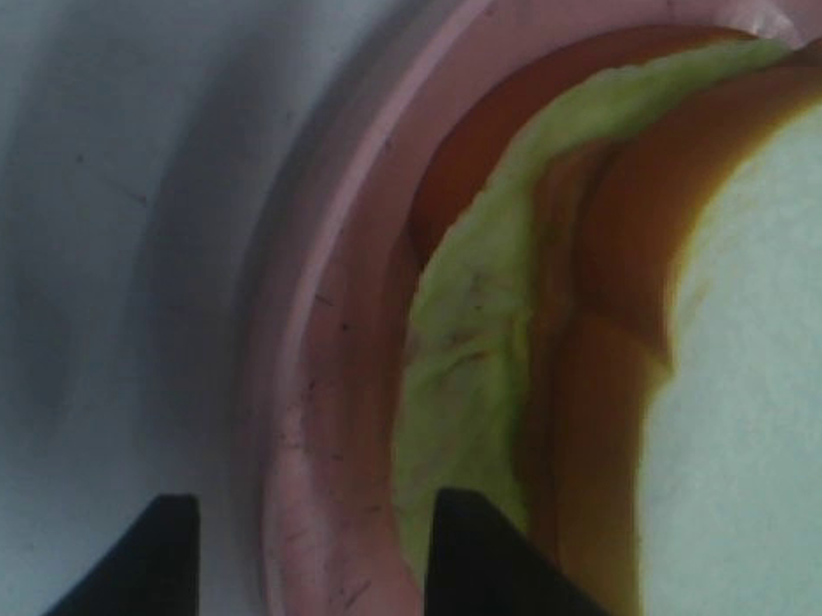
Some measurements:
### how far to the round pink plate at (315, 381) from the fingertips
(in mm) No need to be exact.
49

### how far left or right do the fingers have to go to be in line with the sandwich at (740, 381)
(in mm) No need to be exact.
right by 78

### In the direction the fingers point, how far is the sandwich at (740, 381) ahead of the jaws? (in mm) No need to be exact.
43

